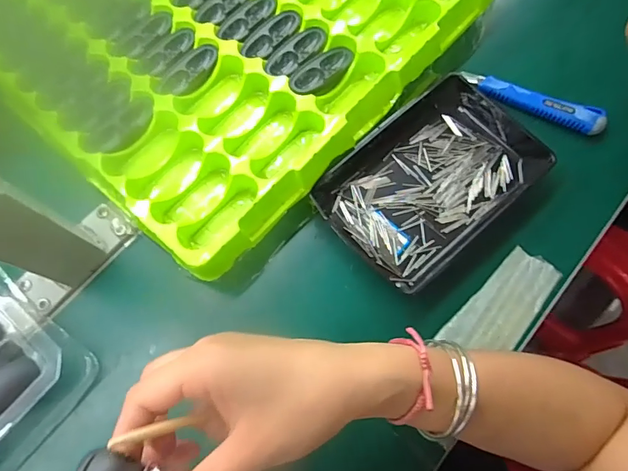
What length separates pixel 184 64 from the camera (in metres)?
0.384

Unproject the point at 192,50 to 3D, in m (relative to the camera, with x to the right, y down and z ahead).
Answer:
(-0.109, -0.167, 0.389)

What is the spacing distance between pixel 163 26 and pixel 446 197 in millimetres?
304

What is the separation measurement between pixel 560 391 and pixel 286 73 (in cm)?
31.4

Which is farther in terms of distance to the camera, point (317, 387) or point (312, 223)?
point (312, 223)

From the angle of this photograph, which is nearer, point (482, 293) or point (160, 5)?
point (482, 293)

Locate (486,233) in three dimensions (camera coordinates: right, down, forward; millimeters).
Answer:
(146, -2, 364)

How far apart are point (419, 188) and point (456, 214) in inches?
1.53

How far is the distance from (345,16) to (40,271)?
1.140 ft

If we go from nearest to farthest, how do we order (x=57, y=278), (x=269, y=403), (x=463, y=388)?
(x=269, y=403) → (x=463, y=388) → (x=57, y=278)

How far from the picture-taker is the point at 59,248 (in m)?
0.336

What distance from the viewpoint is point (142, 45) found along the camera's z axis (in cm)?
39.2

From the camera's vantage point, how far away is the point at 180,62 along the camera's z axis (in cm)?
38.5

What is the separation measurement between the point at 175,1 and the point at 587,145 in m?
0.404

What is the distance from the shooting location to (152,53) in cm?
39.0

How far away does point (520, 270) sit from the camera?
1.164ft

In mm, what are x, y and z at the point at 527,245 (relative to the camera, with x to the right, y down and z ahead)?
(179, 8, 360)

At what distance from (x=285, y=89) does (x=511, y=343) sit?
274 mm

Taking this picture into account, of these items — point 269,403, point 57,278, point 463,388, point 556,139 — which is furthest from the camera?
point 556,139

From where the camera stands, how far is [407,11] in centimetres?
39.3

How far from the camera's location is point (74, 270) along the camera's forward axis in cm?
35.3

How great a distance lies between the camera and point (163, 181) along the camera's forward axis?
0.364 meters
